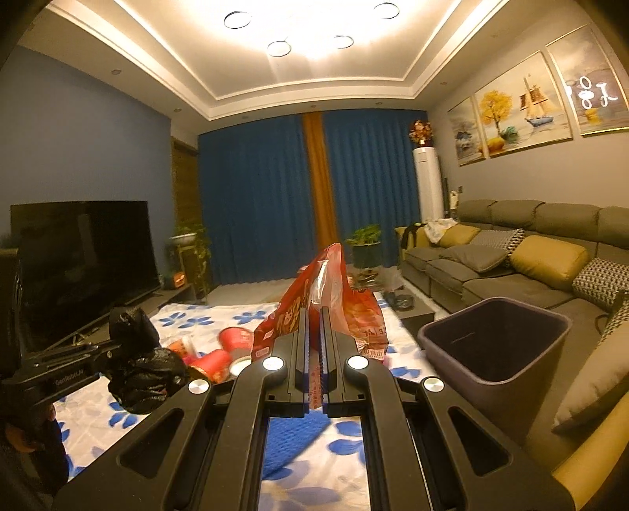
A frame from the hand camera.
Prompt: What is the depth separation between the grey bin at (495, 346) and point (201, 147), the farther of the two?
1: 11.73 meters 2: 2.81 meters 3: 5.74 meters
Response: 2

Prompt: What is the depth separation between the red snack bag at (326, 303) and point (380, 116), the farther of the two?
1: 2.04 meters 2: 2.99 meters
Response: 2

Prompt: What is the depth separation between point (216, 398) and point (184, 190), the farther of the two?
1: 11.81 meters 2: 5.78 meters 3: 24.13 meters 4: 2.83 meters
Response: 4

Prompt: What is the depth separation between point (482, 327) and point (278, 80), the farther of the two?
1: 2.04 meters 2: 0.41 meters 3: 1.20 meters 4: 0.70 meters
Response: 1

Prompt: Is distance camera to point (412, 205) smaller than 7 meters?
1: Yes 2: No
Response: 1

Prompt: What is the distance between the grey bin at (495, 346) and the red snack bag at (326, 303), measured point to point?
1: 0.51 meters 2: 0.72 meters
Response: 1

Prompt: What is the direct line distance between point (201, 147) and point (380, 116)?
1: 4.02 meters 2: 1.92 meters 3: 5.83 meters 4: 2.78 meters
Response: 4

